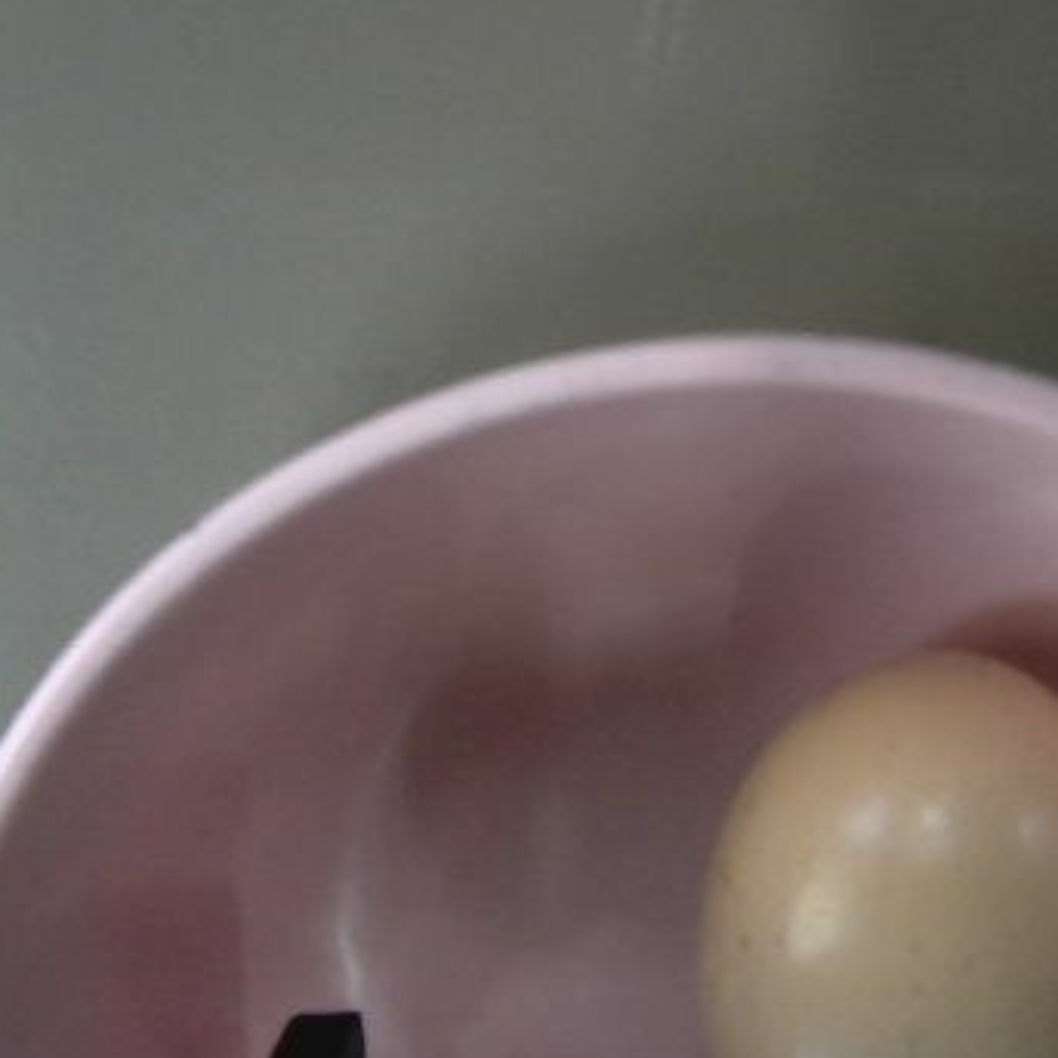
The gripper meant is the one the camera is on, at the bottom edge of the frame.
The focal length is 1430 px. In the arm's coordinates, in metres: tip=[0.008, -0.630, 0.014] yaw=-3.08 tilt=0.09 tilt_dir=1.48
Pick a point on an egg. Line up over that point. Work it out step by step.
Egg: pixel (926, 874)
Going straight down, the gripper lands at: (766, 1050)
Offset right in the picture ~ 0.013 m
Offset up in the picture ~ 0.032 m
Picture right, in the arm's axes = (cos(yaw), sin(yaw)) = (cos(-3.08), sin(-3.08)) = (-0.998, -0.062)
Picture up, in the arm's axes = (-sin(yaw), cos(yaw)) = (0.062, -0.998)
Move = offset right * picture right + offset up * picture up = 0.013 * (-0.998, -0.062) + 0.032 * (0.062, -0.998) = (-0.011, -0.033) m
Goal = tip + move = (0.008, -0.630) + (-0.011, -0.033) = (-0.003, -0.663) m
Length of the move = sqrt((-0.011)**2 + (-0.033)**2) = 0.035 m
Lined up before the move (within 0.02 m)? 0.035 >= 0.02, so no
